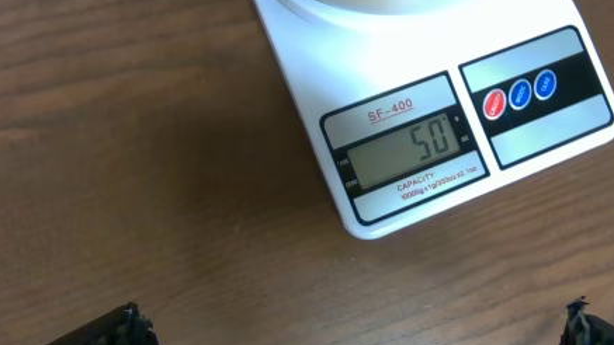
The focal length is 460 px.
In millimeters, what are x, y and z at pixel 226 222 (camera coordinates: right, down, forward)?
(-38, 24, 227)

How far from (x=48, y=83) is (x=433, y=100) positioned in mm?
193

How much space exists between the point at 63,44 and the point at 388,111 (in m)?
0.172

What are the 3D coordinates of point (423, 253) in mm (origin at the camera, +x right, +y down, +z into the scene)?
(57, 40, 218)

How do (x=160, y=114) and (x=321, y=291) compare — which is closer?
(x=321, y=291)

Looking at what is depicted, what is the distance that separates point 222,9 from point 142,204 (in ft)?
0.362

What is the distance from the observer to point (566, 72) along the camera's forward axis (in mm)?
214

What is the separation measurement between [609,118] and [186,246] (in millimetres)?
217

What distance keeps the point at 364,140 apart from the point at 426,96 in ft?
0.122

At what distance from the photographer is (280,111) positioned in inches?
9.35

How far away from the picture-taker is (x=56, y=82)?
0.810ft

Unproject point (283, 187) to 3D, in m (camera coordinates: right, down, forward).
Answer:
(-0.011, 0.007, 0.229)

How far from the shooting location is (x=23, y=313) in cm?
22.3

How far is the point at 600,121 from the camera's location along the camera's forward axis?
8.34 inches

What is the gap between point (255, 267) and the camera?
221 mm

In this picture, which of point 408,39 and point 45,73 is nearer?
point 408,39

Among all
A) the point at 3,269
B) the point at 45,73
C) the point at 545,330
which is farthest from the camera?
the point at 45,73

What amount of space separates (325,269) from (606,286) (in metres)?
0.140

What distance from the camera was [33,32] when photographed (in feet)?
0.832

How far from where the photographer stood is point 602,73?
0.702 ft

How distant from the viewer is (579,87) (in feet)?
0.701

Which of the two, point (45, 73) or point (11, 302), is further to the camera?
point (45, 73)

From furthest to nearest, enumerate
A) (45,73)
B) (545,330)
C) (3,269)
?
(45,73) > (3,269) > (545,330)
